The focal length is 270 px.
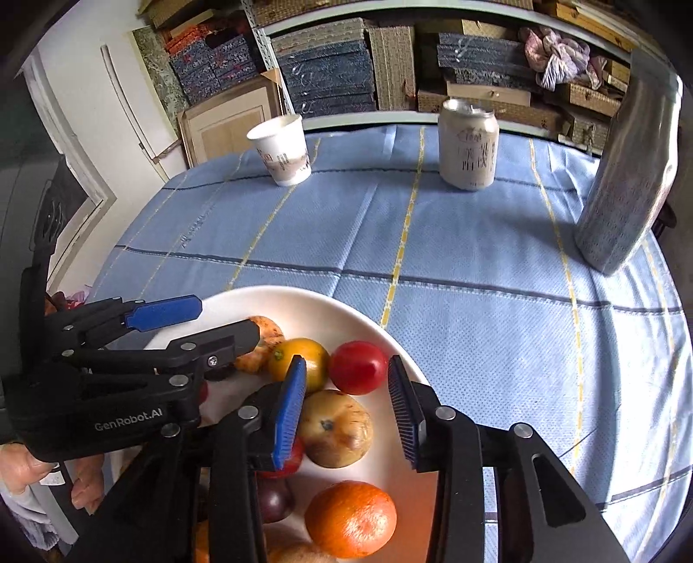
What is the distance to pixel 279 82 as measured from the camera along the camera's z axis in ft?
2.725

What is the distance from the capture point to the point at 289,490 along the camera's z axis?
0.116m

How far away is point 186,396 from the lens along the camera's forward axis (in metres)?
0.074

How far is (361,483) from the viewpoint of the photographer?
0.358 ft

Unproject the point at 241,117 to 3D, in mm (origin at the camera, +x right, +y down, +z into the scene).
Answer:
(-489, -816, 949)

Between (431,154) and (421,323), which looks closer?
(421,323)

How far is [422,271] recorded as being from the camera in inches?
8.31

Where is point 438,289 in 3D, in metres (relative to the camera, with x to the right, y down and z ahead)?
(0.070, -0.004, 0.199)

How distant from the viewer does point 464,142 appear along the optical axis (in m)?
0.210

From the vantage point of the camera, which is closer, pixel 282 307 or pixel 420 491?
pixel 420 491

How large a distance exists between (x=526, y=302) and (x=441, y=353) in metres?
0.083

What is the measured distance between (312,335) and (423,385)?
98 mm

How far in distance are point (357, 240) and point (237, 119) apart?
1170 millimetres

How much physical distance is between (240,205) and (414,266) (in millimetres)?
257

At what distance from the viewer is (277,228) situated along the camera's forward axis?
0.282 meters

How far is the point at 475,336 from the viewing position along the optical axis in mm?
172

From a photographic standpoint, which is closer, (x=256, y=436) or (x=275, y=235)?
(x=256, y=436)

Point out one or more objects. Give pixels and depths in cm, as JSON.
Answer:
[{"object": "tan fruit", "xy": [336, 429], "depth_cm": 12.4}, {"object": "plate", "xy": [347, 312], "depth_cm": 16.2}, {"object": "red tomato", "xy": [357, 367], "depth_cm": 13.8}]
